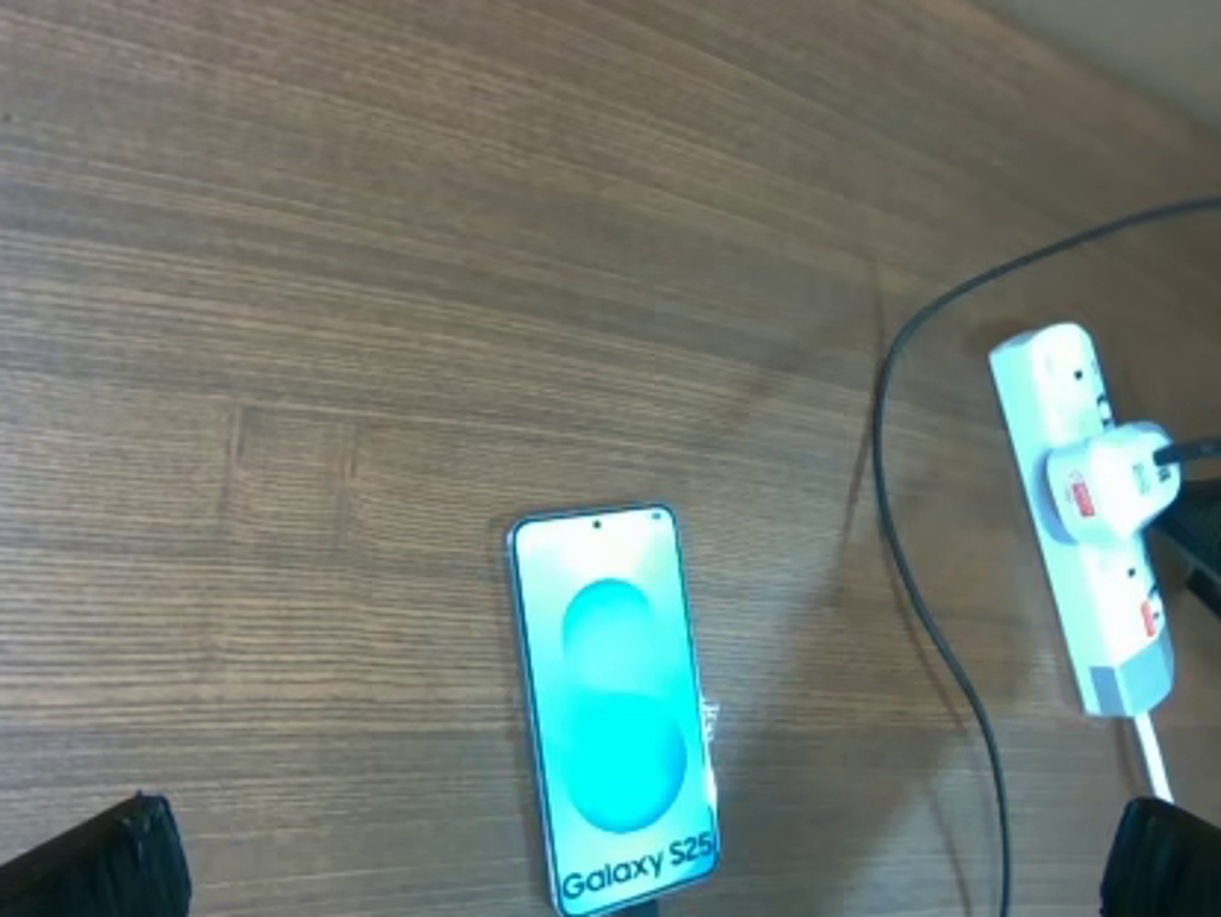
Q1. Guess the length of the phone.
A1. Approx. 0.147 m.

